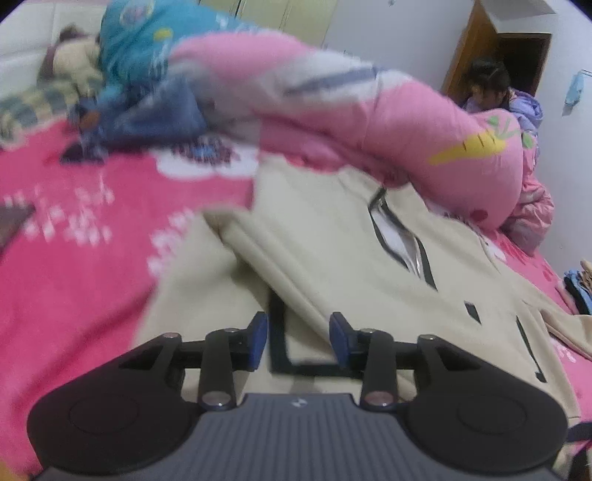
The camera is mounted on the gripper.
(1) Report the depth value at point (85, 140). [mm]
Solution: 319 millimetres.
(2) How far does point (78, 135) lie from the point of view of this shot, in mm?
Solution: 388 millimetres.
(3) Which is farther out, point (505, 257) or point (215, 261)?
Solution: Point (505, 257).
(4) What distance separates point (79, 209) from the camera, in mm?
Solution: 244 millimetres.
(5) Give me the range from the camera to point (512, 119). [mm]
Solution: 504 millimetres.
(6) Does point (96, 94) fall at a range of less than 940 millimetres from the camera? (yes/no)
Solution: Yes.
